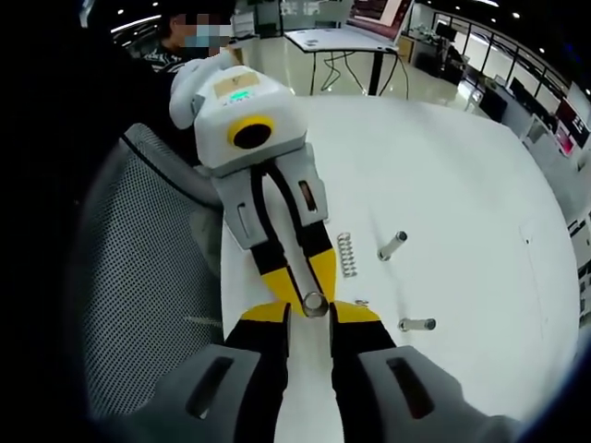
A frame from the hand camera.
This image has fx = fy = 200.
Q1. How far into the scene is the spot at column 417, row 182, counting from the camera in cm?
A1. 28.2 cm

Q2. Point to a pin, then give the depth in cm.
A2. column 392, row 245, 18.8 cm

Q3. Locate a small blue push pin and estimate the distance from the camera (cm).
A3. I can't tell, because I don't see any small blue push pin.

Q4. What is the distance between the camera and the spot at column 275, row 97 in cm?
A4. 8.2 cm

